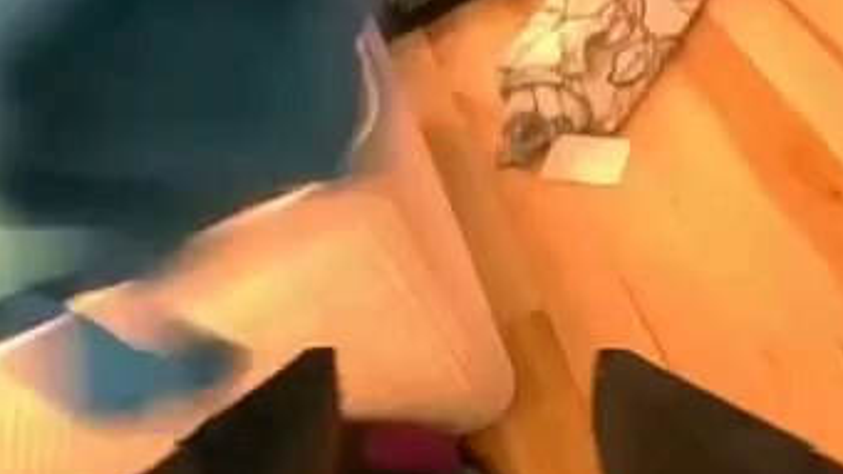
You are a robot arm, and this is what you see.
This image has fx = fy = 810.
Operator: How far to the left or right of where the gripper is pointing is the fabric at (586, 55) (cm)? Just the number. Count right as positive.
Robot: +10.3
Operator: How deep is the fabric at (586, 55) relative to the fingertips, in the gripper's pointing direction (cm)? Just the number.
Robot: 40.7
